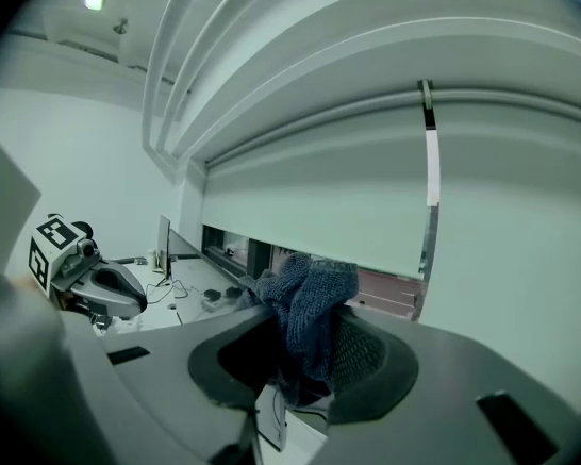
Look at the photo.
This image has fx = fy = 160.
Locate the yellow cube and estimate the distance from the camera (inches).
Yellow cube not visible
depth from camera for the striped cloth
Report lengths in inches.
Not found
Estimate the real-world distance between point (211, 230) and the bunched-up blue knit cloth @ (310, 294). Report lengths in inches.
67.3
